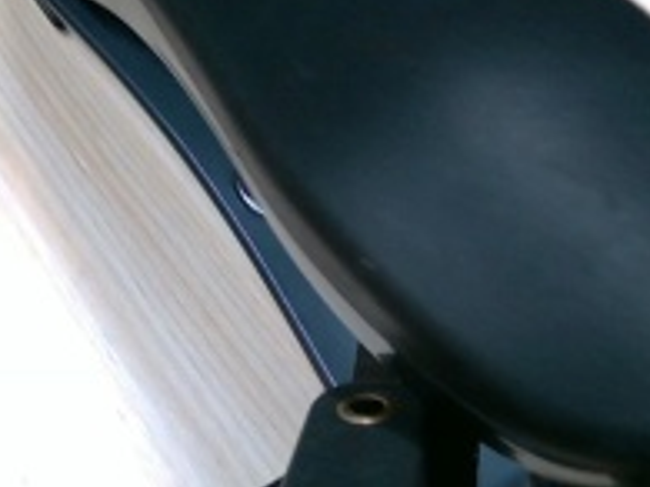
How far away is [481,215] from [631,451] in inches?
1.04

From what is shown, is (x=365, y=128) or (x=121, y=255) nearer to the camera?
(x=365, y=128)

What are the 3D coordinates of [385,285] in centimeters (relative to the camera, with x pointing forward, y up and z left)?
(7.3, -0.4, -0.6)

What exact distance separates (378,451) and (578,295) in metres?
0.02

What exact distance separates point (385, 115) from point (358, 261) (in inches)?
0.65

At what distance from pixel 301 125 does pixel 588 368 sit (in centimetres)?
4.0

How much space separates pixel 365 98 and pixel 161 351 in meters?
0.11

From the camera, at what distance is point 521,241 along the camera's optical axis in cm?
6.9

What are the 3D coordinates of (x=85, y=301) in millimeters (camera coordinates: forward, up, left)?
(182, -14, 57)

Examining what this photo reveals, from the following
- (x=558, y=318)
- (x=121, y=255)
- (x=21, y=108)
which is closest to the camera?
(x=558, y=318)

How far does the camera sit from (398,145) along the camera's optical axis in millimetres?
77

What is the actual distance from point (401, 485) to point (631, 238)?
32 millimetres

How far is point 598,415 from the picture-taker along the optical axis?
62mm

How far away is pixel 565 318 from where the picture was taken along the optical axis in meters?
0.07

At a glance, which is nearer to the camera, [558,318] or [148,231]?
[558,318]

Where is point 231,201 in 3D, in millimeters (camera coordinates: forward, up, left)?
(176, 10, 21)

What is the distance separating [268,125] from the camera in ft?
0.27

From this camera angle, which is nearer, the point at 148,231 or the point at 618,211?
the point at 618,211

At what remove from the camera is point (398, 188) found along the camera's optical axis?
0.07 meters

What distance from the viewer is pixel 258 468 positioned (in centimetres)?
16.0

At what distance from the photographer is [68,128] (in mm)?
203

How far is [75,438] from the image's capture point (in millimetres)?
170

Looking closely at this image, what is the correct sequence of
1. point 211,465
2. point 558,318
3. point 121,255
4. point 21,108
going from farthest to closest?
point 21,108 → point 121,255 → point 211,465 → point 558,318
